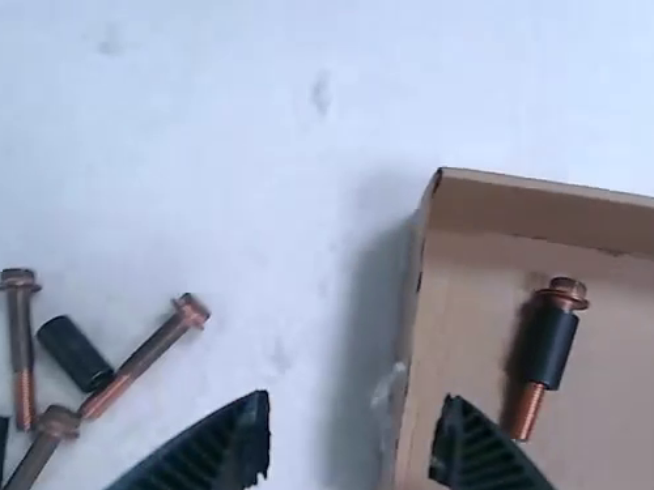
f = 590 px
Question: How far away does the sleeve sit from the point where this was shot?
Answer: ~25.6 centimeters.

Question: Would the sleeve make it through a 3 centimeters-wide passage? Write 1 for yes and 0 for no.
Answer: 1

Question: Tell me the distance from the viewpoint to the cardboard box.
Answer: ~23.4 centimeters.

